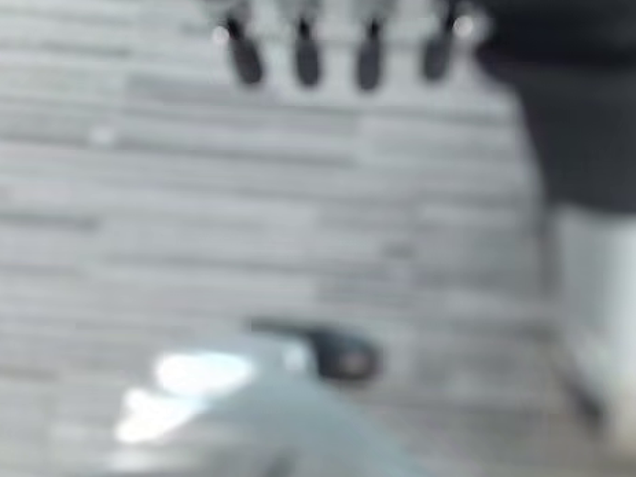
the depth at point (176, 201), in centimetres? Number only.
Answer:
55.9
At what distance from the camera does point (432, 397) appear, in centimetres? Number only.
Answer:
54.9
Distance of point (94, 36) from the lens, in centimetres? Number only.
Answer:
63.2
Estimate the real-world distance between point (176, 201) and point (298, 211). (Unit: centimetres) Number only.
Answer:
15.4
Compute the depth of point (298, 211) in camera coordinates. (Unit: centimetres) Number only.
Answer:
55.3
